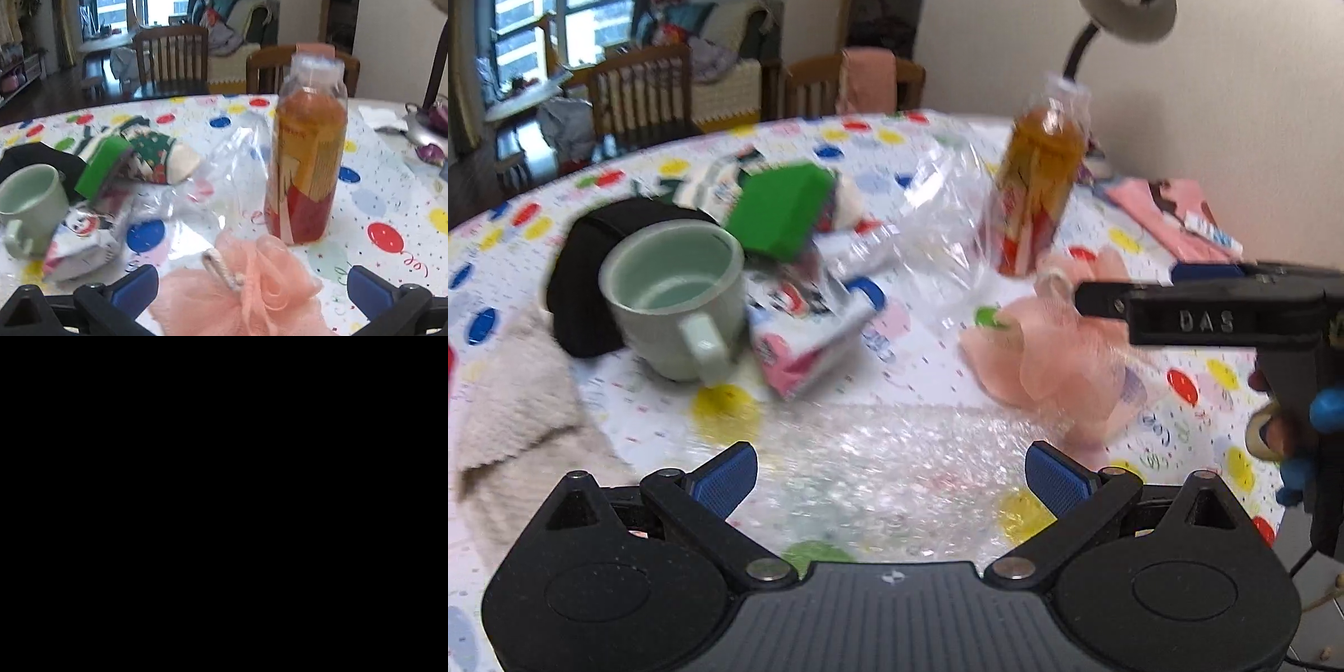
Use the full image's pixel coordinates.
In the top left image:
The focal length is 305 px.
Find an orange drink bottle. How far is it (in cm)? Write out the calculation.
Position in the image: (310, 160)
Edge pixels: (272, 142), (343, 150)
Apparent size = sqrt((343 - 272)^2 + (150 - 142)^2) = 71 px
Actual size: about 6.4 cm
Distance from the camera = focal length * actual size / apparent size = 305 * 6.4 / 71 = 27.5 cm
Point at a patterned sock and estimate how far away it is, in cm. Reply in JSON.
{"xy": [155, 156], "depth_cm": 37.3}
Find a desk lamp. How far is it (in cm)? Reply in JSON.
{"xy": [444, 42], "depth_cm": 45.0}
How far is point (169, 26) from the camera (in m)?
1.524
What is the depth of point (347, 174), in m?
0.422
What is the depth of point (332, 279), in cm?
28.2
